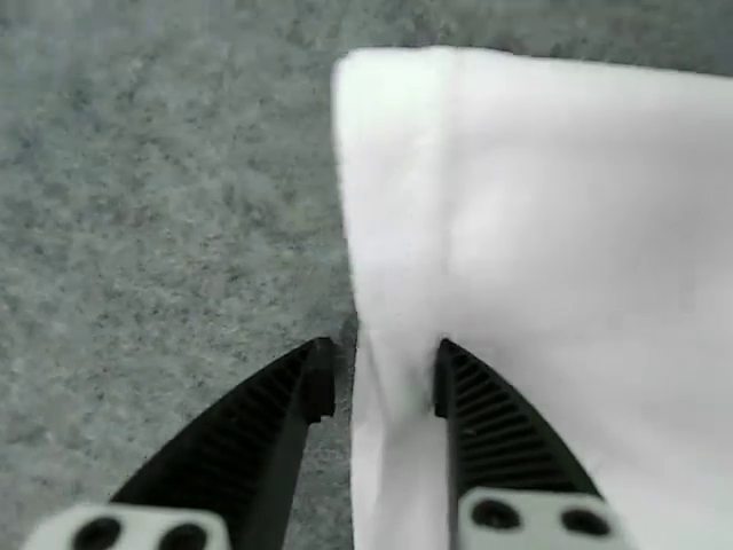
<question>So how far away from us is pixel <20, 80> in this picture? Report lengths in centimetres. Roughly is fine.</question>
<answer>Around 10 cm.</answer>
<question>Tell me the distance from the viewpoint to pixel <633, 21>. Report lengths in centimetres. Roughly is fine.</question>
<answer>Around 9 cm.</answer>
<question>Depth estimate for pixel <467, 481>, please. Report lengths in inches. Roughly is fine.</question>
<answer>Around 3 in.</answer>
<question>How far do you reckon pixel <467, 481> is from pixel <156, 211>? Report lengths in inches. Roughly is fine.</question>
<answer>Around 3 in.</answer>
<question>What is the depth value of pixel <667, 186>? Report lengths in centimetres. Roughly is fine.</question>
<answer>Around 10 cm.</answer>
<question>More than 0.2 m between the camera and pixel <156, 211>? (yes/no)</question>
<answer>No.</answer>
